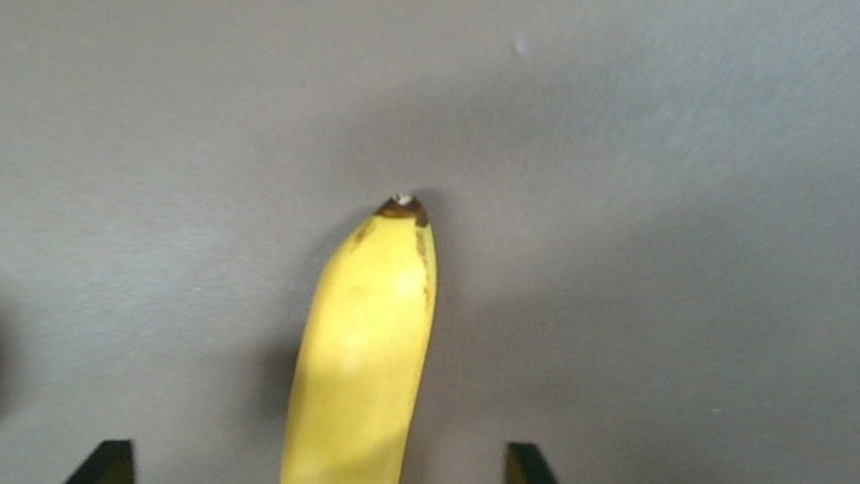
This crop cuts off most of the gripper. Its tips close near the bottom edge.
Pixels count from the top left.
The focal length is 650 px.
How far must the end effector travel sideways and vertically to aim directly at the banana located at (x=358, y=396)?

0.4 inches right and 0.7 inches up

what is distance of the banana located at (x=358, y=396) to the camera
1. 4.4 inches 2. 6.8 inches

2

